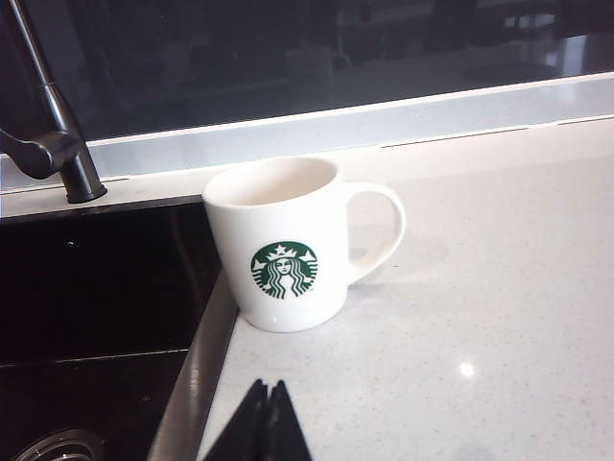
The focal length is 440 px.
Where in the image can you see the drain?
(58,448)

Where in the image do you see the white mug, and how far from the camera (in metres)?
(289, 245), 0.245 metres

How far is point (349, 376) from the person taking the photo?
0.776 ft

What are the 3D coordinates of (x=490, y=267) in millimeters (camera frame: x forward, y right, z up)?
(309, 126, -27)

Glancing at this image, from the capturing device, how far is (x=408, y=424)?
0.672ft

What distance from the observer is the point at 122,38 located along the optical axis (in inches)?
21.97

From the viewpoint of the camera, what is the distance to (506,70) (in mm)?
564

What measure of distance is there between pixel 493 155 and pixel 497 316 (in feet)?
0.95

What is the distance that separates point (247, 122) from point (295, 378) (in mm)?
424

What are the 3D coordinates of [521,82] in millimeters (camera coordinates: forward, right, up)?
(569, 271, 190)

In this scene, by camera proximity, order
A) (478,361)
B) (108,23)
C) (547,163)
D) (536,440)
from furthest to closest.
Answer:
(108,23) → (547,163) → (478,361) → (536,440)

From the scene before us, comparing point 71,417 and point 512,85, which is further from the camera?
point 512,85

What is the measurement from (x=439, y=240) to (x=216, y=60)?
0.39 metres

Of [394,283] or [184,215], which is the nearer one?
[394,283]

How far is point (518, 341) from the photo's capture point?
243mm

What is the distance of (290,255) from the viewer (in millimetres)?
249

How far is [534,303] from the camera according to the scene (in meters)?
0.27

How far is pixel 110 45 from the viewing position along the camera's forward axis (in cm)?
56.2

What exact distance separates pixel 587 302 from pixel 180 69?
0.52 meters
